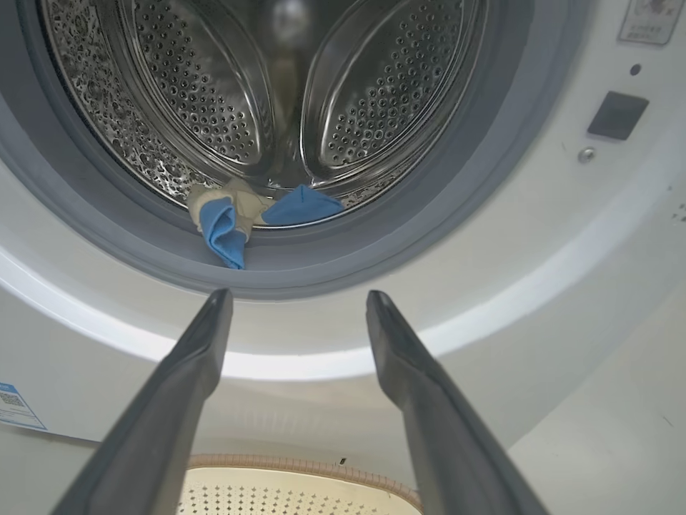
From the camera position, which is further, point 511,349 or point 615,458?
point 615,458

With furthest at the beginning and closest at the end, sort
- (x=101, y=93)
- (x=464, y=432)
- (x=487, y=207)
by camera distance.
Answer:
(x=101, y=93) > (x=487, y=207) > (x=464, y=432)

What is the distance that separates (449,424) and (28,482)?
530 millimetres

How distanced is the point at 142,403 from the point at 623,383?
87.0cm

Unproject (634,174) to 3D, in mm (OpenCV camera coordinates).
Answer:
(155, -45, 200)

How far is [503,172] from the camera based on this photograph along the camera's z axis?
20.2 centimetres

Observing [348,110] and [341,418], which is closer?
[341,418]

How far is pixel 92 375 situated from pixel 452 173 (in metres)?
0.334

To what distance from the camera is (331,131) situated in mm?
546

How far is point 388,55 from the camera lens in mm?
492

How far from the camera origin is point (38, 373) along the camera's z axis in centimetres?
29.0

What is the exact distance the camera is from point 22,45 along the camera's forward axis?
0.183 meters

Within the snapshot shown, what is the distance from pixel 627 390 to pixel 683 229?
0.632 metres

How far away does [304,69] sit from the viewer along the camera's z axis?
0.482 meters

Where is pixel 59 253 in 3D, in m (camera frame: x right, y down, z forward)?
(-0.205, -0.002, 0.228)

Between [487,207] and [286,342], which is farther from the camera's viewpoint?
[286,342]

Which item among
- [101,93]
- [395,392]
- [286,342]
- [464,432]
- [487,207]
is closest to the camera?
[464,432]

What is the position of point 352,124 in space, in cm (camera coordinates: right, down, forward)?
(1.6, -20.8, 54.5)

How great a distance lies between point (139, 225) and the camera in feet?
0.782

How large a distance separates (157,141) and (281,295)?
1.203 ft

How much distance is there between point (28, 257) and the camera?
228 mm

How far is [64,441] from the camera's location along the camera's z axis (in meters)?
0.393

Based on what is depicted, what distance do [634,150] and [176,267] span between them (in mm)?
284
